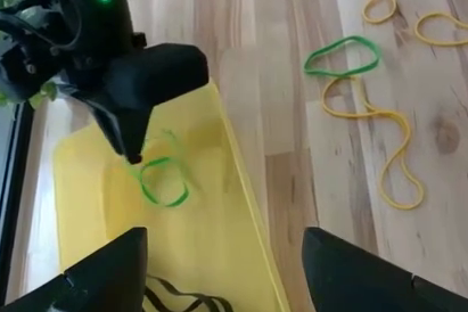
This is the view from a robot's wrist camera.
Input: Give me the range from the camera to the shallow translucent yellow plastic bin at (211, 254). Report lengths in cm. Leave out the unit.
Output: 35.4
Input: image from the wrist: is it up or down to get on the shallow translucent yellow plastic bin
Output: down
